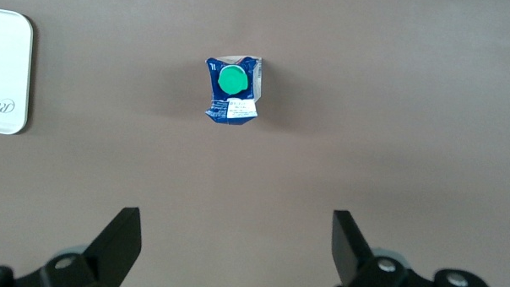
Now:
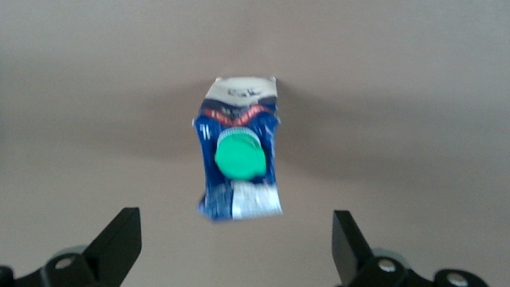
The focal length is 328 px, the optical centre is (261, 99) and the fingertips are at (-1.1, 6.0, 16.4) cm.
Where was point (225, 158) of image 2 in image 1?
[224, 80]
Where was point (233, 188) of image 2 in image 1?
[228, 102]
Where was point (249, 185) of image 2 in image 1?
[238, 99]
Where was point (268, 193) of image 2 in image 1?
[248, 103]
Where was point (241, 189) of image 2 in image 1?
[233, 102]
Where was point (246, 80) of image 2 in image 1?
[240, 56]
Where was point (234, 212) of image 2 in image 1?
[228, 116]
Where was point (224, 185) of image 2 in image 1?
[222, 100]
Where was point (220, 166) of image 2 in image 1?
[221, 86]
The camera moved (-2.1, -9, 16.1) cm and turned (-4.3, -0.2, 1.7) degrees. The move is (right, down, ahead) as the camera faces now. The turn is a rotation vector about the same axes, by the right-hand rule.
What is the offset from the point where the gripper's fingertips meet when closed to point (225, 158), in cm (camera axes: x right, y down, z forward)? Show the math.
Same point in image 1: (224, 80)
Lens distortion: small
With the camera's turn undone = (224, 80) rotated by (4.3, 0.2, -1.7) degrees = (224, 56)
Parallax in y = 56 - 158 = -102 px
Pixels from centre = 56 - 99 = -43 px
Depth = (focal length * move down - pixels from centre * move ahead) / parallax = (328 * (-9) - (-43) * 16.1) / (-102) = (-2952 - (-692.3)) / (-102) = -2259.7 / (-102) = 22.2 cm
Right of the camera = (x - centre x) * depth / focal length = (225 - 261) * 22.2 / 328 = -2.4 cm
Down from the camera = (y - centre y) * depth / focal length = (158 - 99) * 22.2 / 328 = 4.0 cm
From the fingertips = (right, down, depth) - fingertips = (-2.4, 4.0, 22.2) - (-1.1, 6.0, 16.4) = (-1.3, -2.0, 5.8) cm
If I closed now, would that point be between the fingertips? no
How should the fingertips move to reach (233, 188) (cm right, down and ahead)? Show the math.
Same point in image 1: (228, 102)
Lens distortion: small
With the camera's turn undone = (228, 102) rotated by (4.3, 0.2, -1.7) degrees = (229, 78)
Parallax in y = 78 - 188 = -110 px
Pixels from centre = 78 - 99 = -21 px
Depth = (focal length * move down - pixels from centre * move ahead) / parallax = (328 * (-9) - (-21) * 16.1) / (-110) = (-2952 - (-338.1)) / (-110) = -2613.9 / (-110) = 23.8 cm
Right of the camera = (x - centre x) * depth / focal length = (233 - 261) * 23.8 / 328 = -2.0 cm
Down from the camera = (y - centre y) * depth / focal length = (188 - 99) * 23.8 / 328 = 6.5 cm
From the fingertips = (right, down, depth) - fingertips = (-2.0, 6.5, 23.8) - (-1.1, 6.0, 16.4) = (-0.9, 0.5, 7.4) cm
If I closed now, would that point be between the fingertips? no
